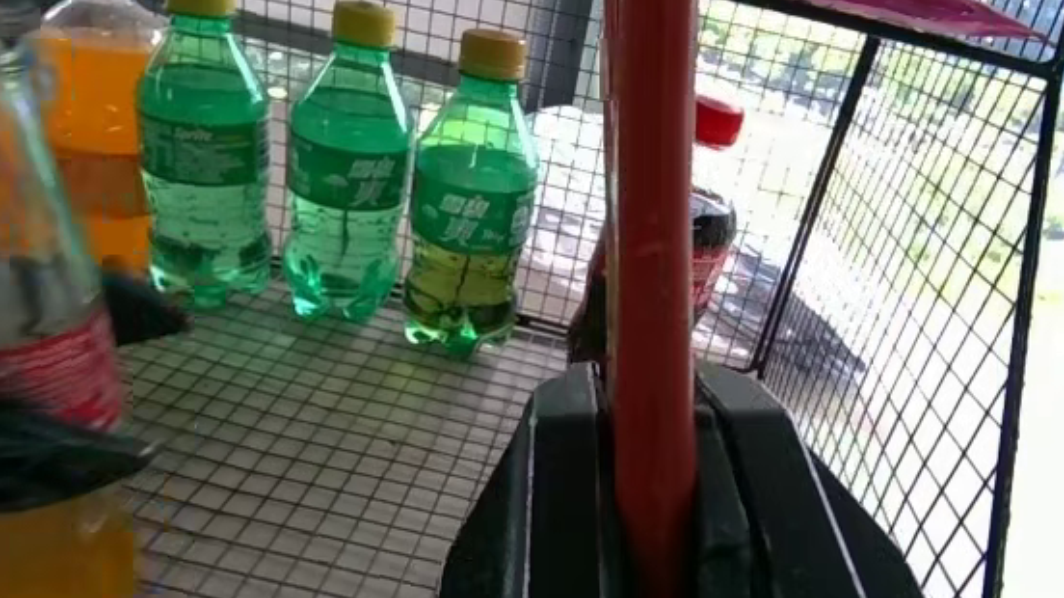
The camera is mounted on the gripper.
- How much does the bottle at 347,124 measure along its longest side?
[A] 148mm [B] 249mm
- [A] 148mm
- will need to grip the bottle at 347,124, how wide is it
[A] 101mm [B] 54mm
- [B] 54mm
